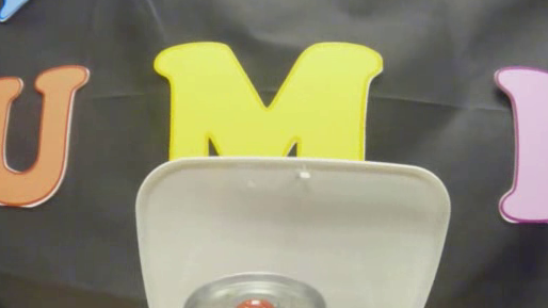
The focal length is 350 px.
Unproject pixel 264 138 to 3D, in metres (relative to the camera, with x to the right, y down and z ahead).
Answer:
(-0.014, -0.028, 0.519)

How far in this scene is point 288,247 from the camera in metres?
0.192

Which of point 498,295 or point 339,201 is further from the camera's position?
point 498,295

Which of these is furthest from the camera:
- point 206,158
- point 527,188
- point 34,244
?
point 34,244

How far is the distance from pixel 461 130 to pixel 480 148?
47 mm

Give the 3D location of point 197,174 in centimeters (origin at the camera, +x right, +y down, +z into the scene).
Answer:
(-4.1, 1.2, 17.9)

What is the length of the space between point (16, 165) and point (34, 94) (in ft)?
0.528

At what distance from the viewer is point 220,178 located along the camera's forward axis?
181 millimetres

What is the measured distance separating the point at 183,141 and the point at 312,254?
0.381 metres

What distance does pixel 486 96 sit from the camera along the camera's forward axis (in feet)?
1.601

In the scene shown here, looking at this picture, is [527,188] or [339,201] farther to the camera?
[527,188]

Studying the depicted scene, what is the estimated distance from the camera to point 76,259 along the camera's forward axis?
1.693ft

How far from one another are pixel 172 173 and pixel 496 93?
0.548 m

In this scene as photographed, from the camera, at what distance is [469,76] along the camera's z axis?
496 millimetres

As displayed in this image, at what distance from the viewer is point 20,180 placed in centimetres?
52.1

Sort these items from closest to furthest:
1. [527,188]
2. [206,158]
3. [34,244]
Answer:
[206,158], [527,188], [34,244]

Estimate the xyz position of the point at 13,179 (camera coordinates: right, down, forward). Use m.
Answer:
(-0.507, 0.028, 0.520)

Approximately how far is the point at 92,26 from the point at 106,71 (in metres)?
0.125

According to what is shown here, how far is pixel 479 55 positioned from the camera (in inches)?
19.46

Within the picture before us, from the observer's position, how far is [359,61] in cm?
51.2

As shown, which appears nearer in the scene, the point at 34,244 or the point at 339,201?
the point at 339,201

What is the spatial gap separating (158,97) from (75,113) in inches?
6.51

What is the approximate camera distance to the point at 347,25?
20.33 inches
